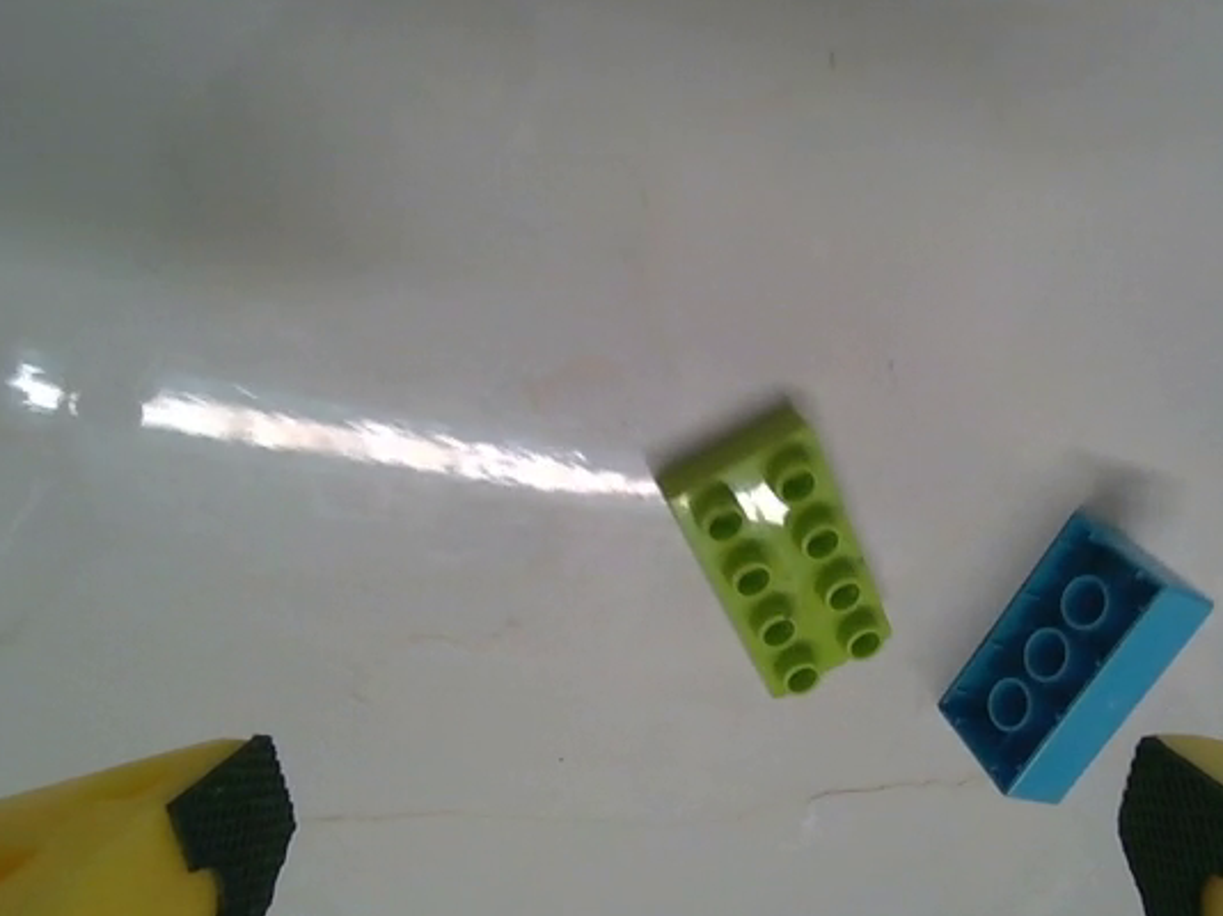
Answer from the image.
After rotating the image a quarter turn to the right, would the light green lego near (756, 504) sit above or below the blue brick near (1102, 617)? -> Above.
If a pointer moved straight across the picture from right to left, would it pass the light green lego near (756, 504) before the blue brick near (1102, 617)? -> No.
